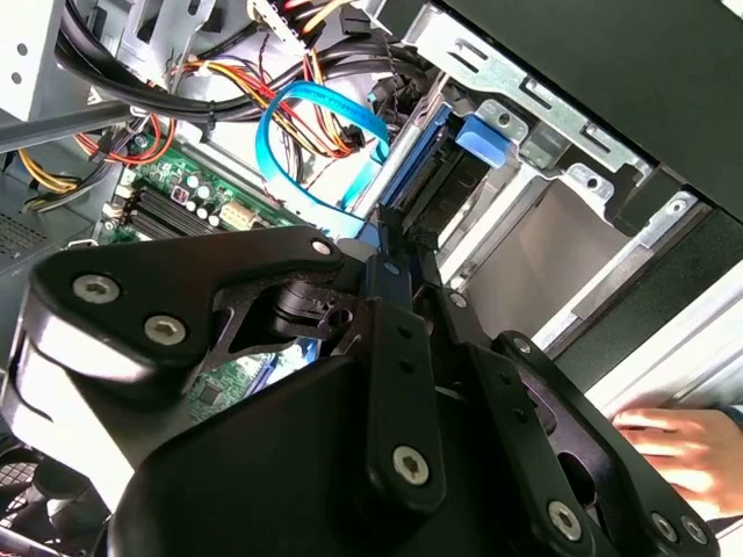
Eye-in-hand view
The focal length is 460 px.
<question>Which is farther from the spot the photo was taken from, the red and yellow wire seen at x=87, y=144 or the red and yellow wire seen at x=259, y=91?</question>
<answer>The red and yellow wire seen at x=87, y=144.</answer>
